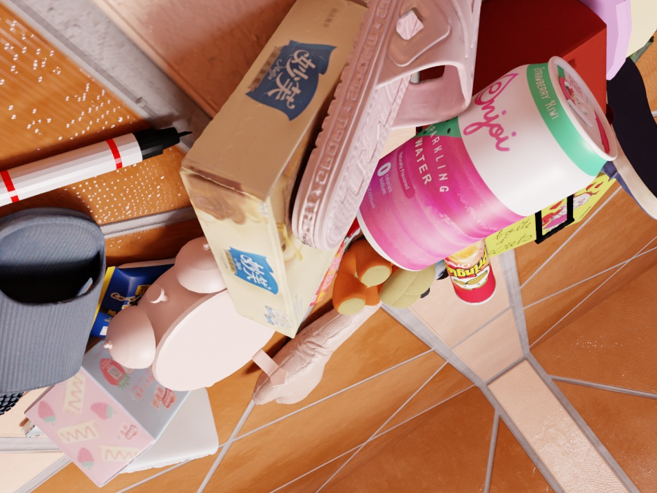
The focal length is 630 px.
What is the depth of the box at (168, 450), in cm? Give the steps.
Endpoints: (23, 433), (209, 400)
Real span: about 21.1 cm
Span in pixels = sqrt((209 - 23)^2 + (433 - 400)^2) = 189 px
Depth = focal length * real span / span in pixels = 630 * 21.1 / 189 = 70.3 cm
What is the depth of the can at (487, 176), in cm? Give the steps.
Endpoints: (360, 227), (597, 103)
Real span: about 18.5 cm
Span in pixels = sqrt((597 - 360)^2 + (227 - 103)^2) = 267 px
Depth = focal length * real span / span in pixels = 630 * 18.5 / 267 = 43.7 cm
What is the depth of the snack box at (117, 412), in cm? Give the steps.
Endpoints: (149, 369), (65, 453)
Real span: about 10.7 cm
Span in pixels = sqrt((149 - 65)^2 + (453 - 369)^2) = 119 px
Depth = focal length * real span / span in pixels = 630 * 10.7 / 119 = 56.6 cm
